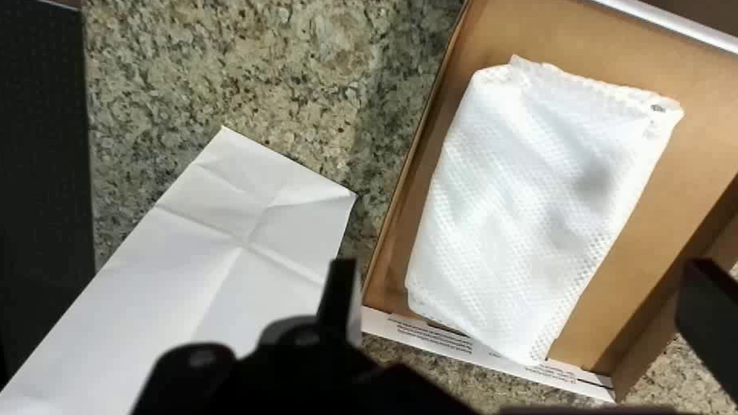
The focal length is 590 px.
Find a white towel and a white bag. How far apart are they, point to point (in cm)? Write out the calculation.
White towel: pixel (558, 137), depth ≈ 48.1 cm
White bag: pixel (214, 272), depth ≈ 42.9 cm
Gap across the image ≈ 28.3 cm
Depth gap = 48.1 − 42.9 = 5.2 cm
Total distance = √(gap across the image² + depth gap²) = √(28.3² + 5.2²) = 28.8 cm
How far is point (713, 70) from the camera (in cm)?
49.5
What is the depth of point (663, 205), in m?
0.57
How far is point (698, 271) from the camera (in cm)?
14.9
